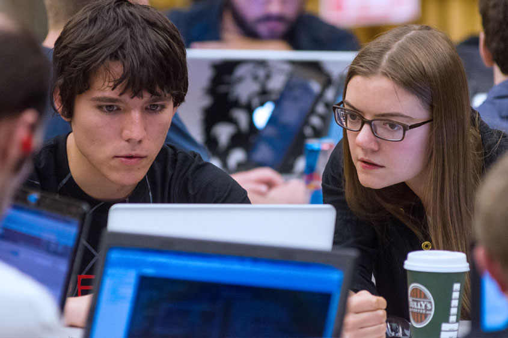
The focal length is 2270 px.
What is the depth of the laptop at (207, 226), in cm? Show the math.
Opposite edges: (110, 209), (333, 228)
Actual size ≈ 33.3 cm
Apparent size = √((333 − 110)² + (228 − 209)²) = 224 px
Distance from the camera = focal length × actual size ÷ apparent size = 2270 × 33.3 ÷ 224 = 337.5 cm
